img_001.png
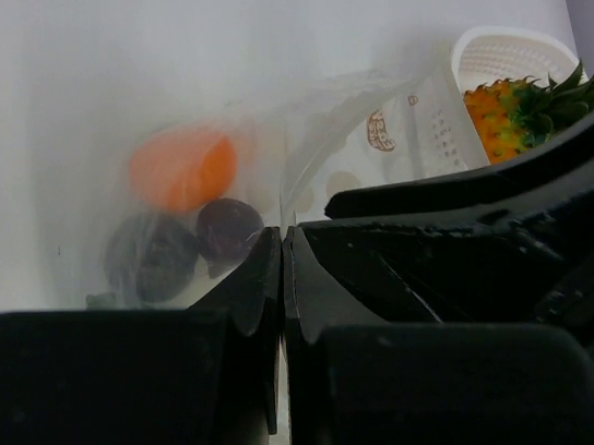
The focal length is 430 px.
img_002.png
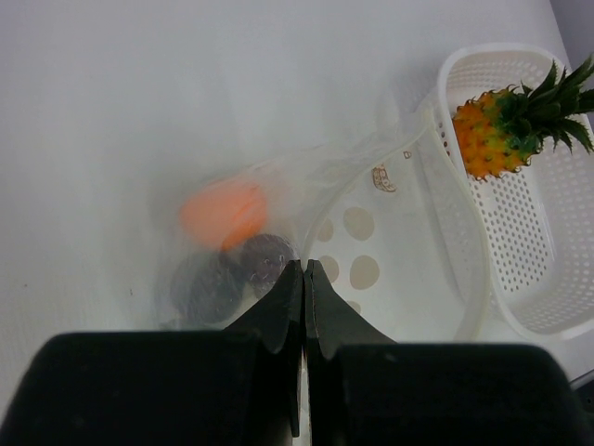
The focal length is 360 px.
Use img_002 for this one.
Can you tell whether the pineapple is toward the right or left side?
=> Right
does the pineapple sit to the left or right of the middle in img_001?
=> Right
